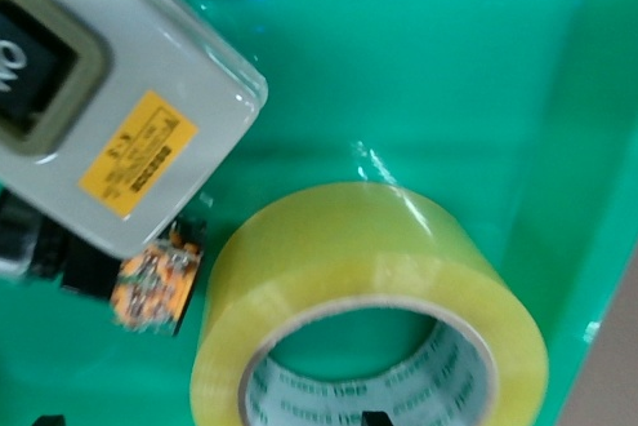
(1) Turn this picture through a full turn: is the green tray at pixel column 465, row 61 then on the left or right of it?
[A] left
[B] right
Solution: B
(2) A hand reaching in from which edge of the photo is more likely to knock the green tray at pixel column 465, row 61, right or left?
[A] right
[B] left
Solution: A
